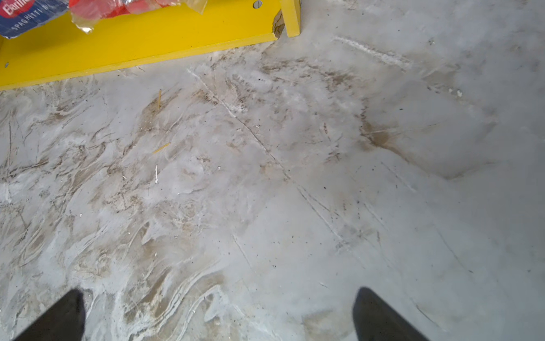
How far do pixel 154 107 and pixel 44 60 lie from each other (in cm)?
22.4

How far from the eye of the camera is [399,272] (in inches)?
8.82

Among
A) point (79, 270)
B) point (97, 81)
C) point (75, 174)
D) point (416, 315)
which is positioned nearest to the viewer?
point (416, 315)

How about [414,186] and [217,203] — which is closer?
[414,186]

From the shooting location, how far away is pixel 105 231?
0.922ft

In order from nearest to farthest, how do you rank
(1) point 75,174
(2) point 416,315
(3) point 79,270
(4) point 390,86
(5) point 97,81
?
(2) point 416,315 < (4) point 390,86 < (3) point 79,270 < (1) point 75,174 < (5) point 97,81

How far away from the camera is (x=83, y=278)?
27.7 cm

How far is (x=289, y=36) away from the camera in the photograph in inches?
10.79

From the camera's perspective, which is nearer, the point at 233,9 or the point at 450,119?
the point at 450,119

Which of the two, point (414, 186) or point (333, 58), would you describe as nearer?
point (414, 186)

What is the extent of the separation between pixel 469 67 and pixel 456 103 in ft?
0.095

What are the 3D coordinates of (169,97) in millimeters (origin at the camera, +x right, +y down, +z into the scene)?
(-120, -79, 296)

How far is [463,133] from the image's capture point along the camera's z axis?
0.762ft

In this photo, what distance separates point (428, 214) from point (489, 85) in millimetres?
102

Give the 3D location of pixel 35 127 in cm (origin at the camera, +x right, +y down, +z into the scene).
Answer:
(-34.5, -5.7, 33.7)

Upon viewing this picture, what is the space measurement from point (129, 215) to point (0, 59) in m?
0.383

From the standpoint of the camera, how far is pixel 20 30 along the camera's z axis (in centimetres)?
15.3

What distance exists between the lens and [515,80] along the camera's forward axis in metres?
0.232

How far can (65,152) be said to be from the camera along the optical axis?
0.316 meters

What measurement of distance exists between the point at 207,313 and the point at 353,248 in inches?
5.29

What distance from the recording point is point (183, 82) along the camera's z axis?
11.62 inches

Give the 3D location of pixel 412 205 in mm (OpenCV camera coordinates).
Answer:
(100, 23, 230)

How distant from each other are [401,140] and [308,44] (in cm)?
11.8
